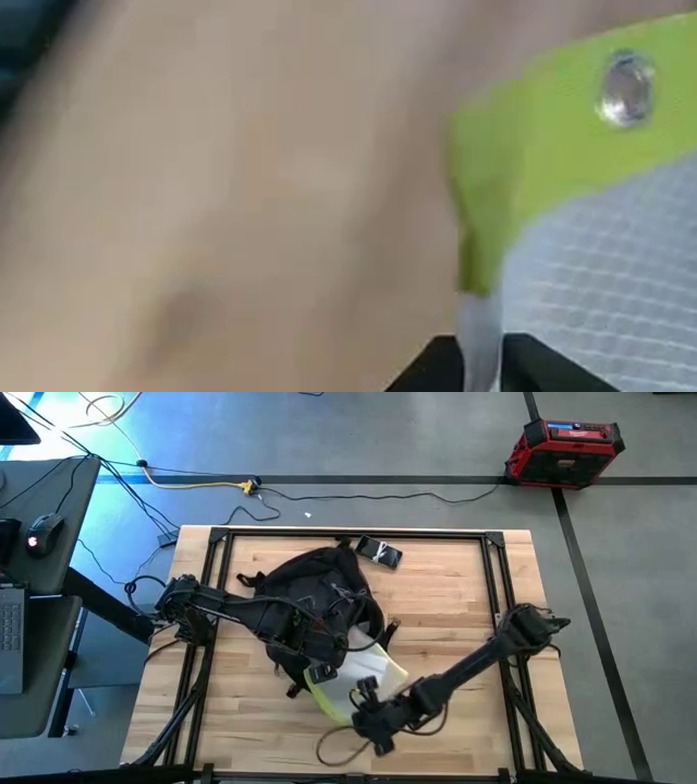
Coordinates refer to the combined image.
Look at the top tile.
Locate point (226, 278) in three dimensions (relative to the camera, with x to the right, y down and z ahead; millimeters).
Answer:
(-33, 23, 185)

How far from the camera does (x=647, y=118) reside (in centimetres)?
14.2

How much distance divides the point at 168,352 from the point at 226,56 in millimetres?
92

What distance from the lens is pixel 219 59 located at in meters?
0.212

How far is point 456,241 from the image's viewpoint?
19.2 centimetres

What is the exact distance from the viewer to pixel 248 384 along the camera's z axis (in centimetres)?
17.4

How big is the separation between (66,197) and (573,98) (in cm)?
13.7

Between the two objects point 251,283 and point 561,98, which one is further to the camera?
point 251,283

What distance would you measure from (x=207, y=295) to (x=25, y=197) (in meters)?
0.057

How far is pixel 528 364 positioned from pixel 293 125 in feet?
0.435

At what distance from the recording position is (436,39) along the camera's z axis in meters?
0.219

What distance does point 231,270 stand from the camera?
186 mm

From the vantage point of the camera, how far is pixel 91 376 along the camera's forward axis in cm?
17.3

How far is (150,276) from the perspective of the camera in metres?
0.184

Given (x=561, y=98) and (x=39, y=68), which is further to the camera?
(x=39, y=68)

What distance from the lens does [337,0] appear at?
0.223 metres

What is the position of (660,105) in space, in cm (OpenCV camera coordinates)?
(7.0, -2.1, 14.2)

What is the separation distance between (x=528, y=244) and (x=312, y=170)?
0.081 metres

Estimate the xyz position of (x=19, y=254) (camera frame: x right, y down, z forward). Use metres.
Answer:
(-0.086, 0.016, 0.185)

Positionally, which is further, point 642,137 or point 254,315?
point 254,315

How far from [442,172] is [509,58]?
49mm
